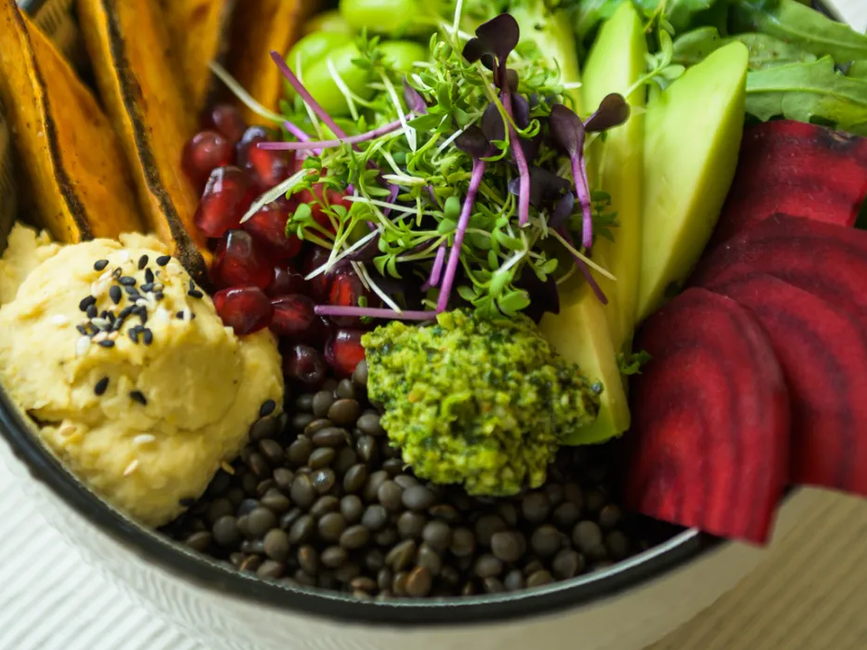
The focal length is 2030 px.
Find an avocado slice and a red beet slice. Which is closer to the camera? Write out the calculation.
Avocado slice: at (617, 162), depth ≈ 35.6 cm
Red beet slice: at (707, 420), depth ≈ 31.8 cm
Comparison: 31.8 < 35.6
Closer: red beet slice
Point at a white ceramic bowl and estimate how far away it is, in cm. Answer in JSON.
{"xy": [262, 603], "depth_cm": 29.9}
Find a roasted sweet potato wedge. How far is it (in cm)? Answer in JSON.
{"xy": [129, 47], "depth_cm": 37.3}
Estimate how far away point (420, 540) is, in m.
0.320
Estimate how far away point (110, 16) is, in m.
0.370
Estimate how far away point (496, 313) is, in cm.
33.3
